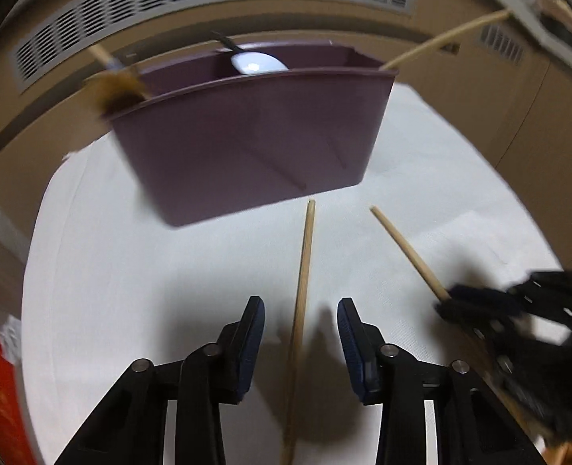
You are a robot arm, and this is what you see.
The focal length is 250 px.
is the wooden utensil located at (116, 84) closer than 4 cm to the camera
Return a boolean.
false
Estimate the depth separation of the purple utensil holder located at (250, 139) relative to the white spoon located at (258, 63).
3 cm
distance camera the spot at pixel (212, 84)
10 cm
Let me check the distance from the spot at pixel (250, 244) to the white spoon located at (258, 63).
12 cm
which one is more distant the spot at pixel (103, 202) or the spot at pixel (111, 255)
the spot at pixel (103, 202)
